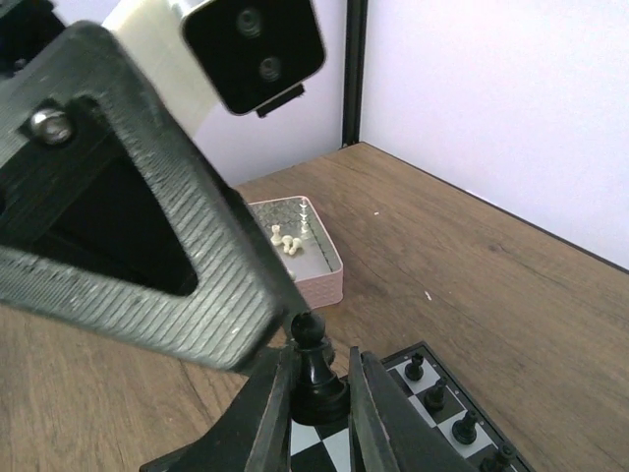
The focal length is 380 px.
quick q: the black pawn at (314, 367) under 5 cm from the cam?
nope
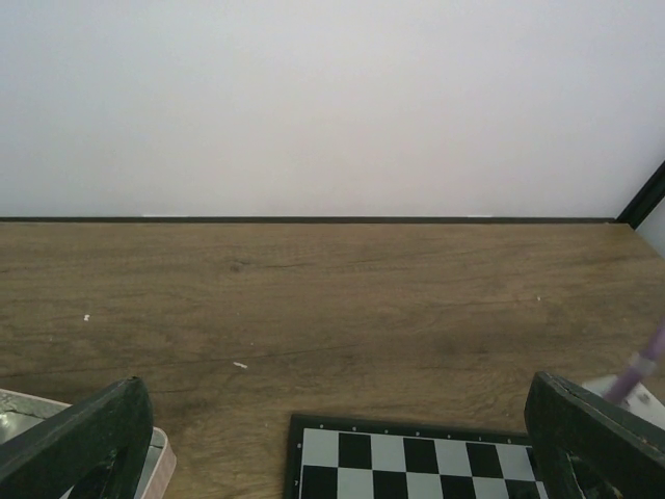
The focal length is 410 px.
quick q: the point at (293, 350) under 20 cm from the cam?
nope
